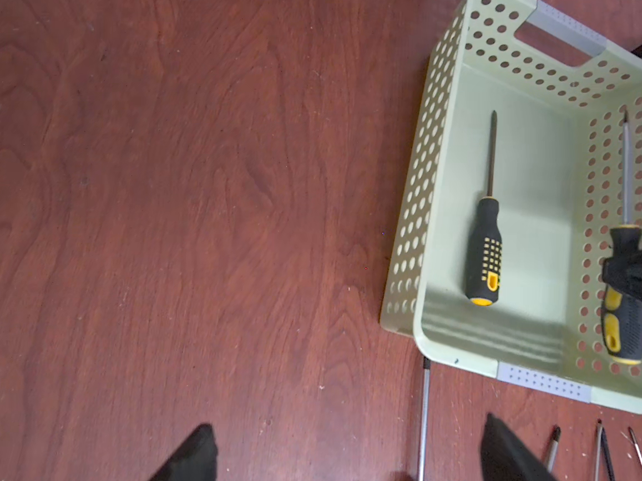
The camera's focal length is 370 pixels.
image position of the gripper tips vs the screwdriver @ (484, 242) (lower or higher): lower
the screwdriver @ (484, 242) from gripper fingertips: 26.4 centimeters
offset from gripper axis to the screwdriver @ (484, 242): 11.9 centimeters right; 7.8 centimeters down
